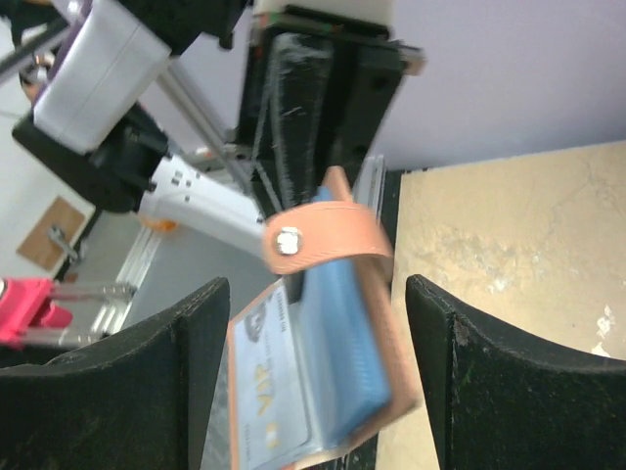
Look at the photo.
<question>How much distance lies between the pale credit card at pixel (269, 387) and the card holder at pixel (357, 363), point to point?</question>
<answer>~9.4 centimetres.</answer>
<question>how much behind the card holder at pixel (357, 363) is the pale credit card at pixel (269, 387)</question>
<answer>~7.7 centimetres.</answer>
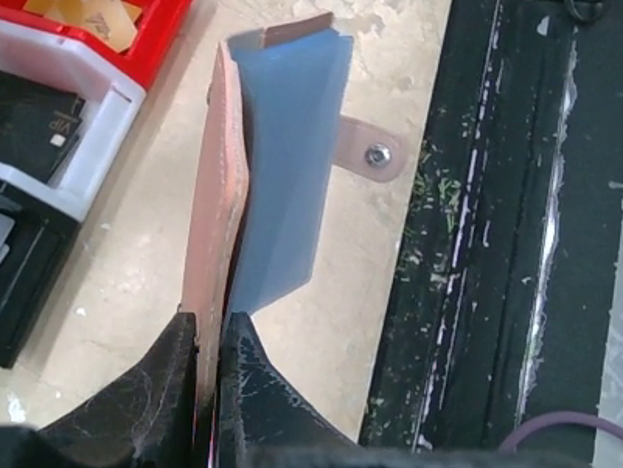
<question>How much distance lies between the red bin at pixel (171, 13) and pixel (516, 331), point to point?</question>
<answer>~37.4 centimetres.</answer>
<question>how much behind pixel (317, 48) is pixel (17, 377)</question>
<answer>~26.8 centimetres.</answer>
